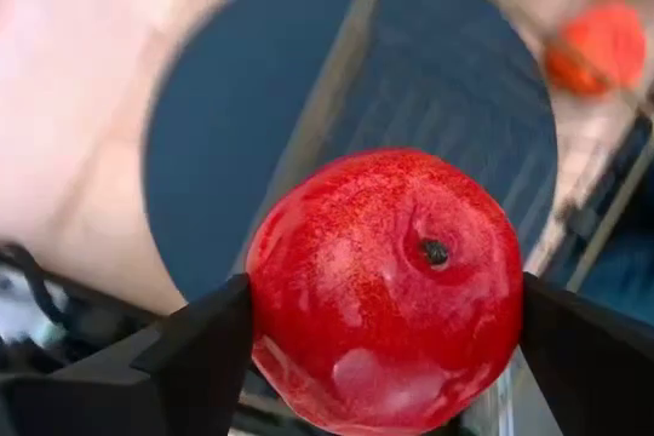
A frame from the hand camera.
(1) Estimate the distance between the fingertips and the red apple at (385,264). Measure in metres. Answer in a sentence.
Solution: The separation between the fingertips and the red apple at (385,264) measures 0.028 metres.
